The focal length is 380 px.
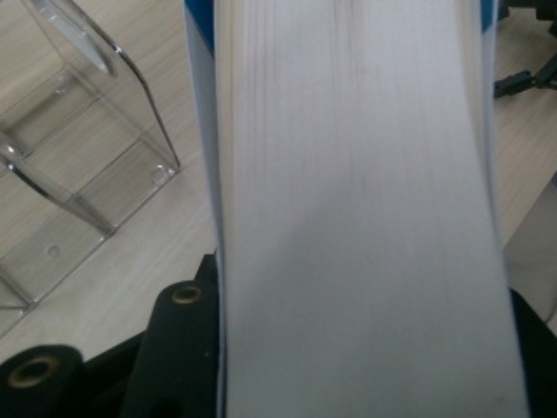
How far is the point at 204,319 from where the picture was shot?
74 mm

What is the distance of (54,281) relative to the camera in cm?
29.9

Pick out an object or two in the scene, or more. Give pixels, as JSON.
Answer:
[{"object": "clear acrylic stand", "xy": [18, 175]}]

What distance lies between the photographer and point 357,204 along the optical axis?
0.231 ft

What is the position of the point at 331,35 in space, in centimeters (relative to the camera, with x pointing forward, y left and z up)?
(7.8, -1.1, 3.6)

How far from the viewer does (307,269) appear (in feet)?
0.223

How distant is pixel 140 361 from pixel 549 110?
1.579 feet

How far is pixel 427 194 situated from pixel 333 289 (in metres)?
0.025

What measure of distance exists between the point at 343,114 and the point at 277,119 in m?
0.013

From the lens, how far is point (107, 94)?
322 millimetres

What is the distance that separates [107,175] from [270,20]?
0.285 meters

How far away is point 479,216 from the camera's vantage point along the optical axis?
0.068 meters

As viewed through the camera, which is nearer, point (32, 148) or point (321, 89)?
point (321, 89)

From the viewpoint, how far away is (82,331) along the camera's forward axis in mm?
293

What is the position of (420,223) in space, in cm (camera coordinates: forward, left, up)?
(6.9, -2.6, -0.3)

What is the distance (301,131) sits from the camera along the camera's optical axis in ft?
0.245

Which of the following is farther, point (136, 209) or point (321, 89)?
point (136, 209)
